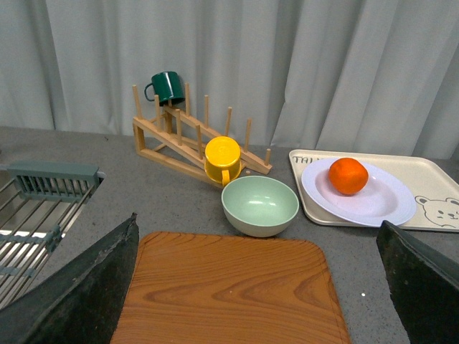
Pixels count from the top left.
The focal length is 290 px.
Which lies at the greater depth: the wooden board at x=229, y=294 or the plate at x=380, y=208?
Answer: The plate
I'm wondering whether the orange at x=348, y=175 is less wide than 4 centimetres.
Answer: No
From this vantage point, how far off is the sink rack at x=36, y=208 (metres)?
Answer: Approximately 0.626 metres
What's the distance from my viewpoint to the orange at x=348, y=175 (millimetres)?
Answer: Approximately 579 millimetres
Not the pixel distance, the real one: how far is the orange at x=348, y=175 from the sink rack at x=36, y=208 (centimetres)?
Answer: Approximately 67.4 centimetres
